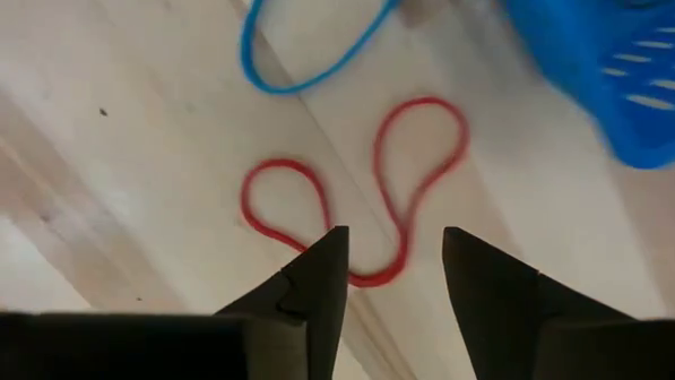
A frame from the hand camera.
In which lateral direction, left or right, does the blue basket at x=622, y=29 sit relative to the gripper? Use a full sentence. Measured against the claw, the blue basket at x=622, y=29 lies right.
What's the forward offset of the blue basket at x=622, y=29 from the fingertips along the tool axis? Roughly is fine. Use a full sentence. Depth-wise, along the approach, the blue basket at x=622, y=29 lies in front of the fingers by 3 centimetres.
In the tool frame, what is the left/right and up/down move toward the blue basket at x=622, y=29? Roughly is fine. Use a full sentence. The sideways and vertical offset from the gripper's axis to the blue basket at x=622, y=29 is 8 centimetres right and 6 centimetres up.
